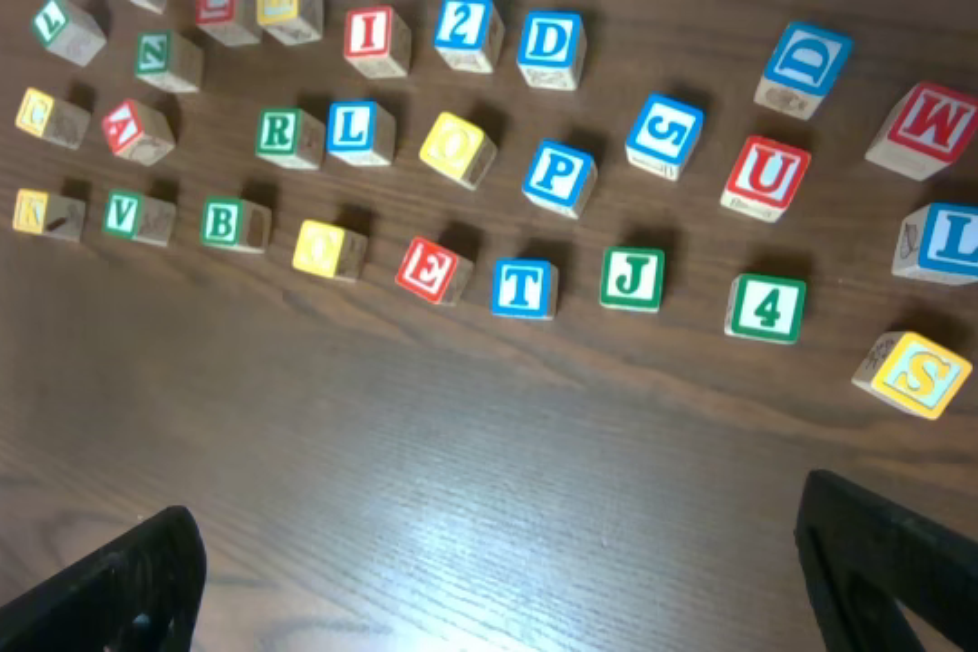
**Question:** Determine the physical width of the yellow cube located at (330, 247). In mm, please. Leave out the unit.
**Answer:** 40

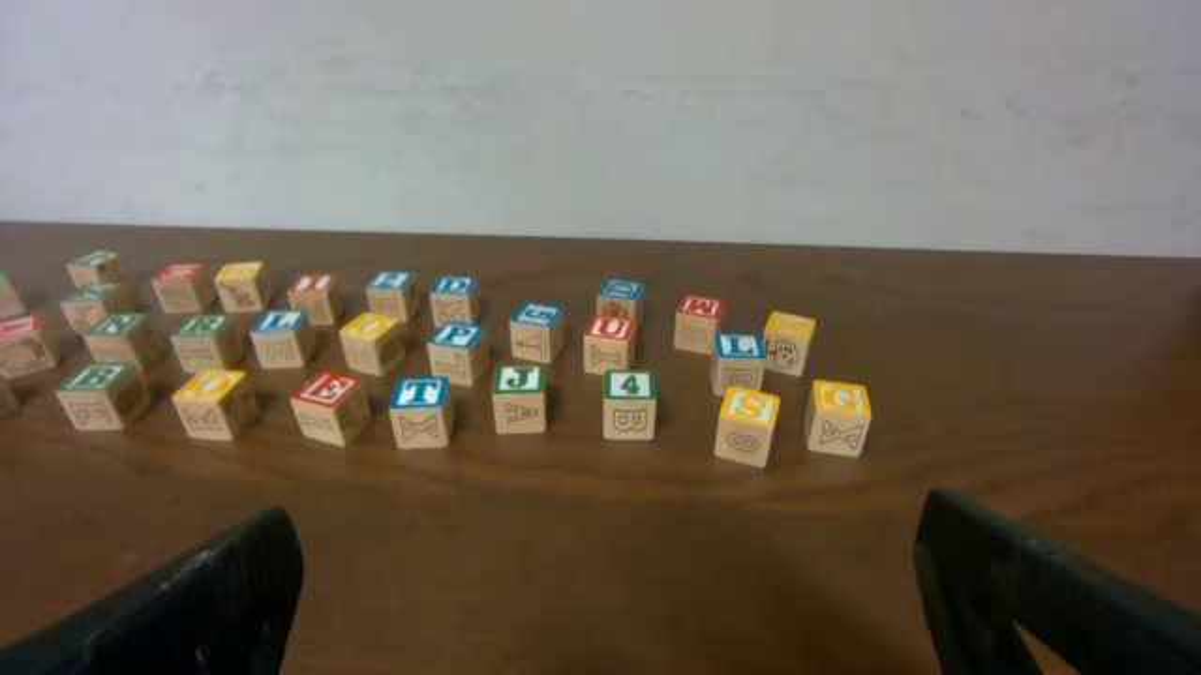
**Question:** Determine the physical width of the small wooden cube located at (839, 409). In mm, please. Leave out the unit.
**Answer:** 33

